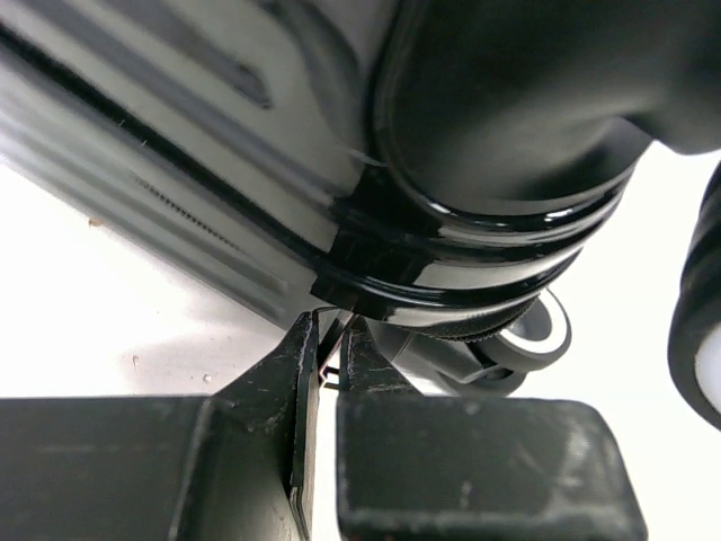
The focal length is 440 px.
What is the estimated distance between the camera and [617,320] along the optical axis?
27.5cm

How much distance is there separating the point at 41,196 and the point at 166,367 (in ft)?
0.39

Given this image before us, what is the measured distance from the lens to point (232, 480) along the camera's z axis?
48 mm

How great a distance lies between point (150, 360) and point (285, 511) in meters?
0.16

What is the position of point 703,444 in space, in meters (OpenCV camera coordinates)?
(0.199, 0.096, 0.248)

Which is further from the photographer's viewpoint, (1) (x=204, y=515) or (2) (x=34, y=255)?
(2) (x=34, y=255)

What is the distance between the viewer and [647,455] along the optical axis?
238 millimetres

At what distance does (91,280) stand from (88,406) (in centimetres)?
21.4

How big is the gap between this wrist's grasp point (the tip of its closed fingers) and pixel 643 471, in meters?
0.20

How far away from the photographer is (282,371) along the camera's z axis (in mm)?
95

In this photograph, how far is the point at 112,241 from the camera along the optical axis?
0.756 ft

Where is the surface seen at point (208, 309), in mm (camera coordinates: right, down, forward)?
(-73, 18, 225)

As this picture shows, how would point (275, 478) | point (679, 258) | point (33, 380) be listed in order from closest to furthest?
1. point (275, 478)
2. point (33, 380)
3. point (679, 258)

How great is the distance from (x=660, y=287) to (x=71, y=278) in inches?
14.02

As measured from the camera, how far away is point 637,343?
27.1cm

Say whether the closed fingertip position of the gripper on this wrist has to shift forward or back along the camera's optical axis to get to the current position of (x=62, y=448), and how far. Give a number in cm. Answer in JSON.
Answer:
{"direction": "back", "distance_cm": 11.7}

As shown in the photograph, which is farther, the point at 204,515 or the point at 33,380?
the point at 33,380

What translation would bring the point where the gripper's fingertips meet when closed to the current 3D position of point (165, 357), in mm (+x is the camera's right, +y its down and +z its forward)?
(-84, 23, 60)

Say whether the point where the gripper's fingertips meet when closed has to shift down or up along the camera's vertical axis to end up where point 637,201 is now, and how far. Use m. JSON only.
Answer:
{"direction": "up", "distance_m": 0.072}

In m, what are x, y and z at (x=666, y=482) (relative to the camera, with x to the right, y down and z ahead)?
(0.167, 0.110, 0.232)

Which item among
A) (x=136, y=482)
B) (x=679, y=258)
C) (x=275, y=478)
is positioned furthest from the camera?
(x=679, y=258)

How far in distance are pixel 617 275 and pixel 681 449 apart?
0.11 meters

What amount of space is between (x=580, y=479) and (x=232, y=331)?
20.7cm

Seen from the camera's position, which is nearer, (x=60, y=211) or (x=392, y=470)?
(x=392, y=470)

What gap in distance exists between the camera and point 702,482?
0.24 m

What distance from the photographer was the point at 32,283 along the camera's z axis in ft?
0.70

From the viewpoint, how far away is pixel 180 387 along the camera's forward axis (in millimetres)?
205
